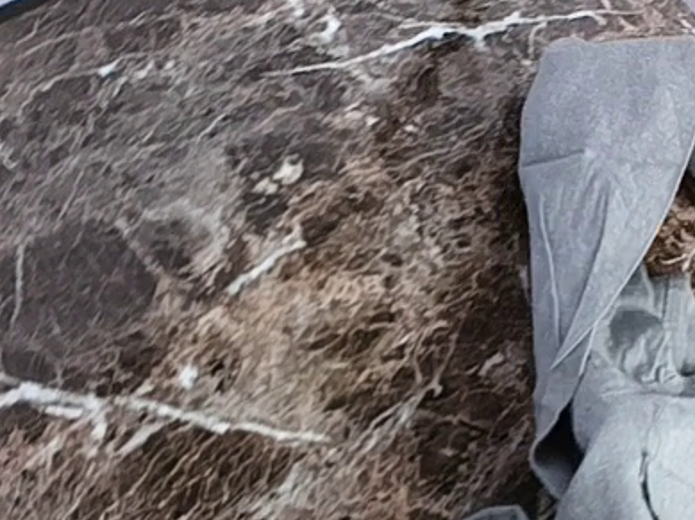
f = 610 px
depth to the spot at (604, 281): 9.0 inches
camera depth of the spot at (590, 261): 9.3 inches
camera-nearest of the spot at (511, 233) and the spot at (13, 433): the spot at (13, 433)
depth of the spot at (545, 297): 9.7 inches
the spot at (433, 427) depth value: 10.1 inches
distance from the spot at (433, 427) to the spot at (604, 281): 3.8 inches
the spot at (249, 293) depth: 10.2 inches
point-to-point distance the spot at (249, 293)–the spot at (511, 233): 5.5 inches
